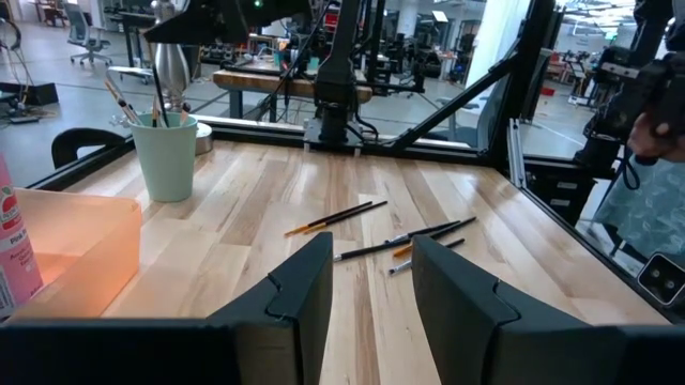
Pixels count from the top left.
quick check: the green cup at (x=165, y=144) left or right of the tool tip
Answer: left
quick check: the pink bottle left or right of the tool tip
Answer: left
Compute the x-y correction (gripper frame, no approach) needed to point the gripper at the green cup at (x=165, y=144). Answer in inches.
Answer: 9.4 to the left, then 1.2 down
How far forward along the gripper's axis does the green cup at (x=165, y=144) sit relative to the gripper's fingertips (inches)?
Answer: 13.2
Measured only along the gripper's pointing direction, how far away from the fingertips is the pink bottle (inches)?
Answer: 5.0
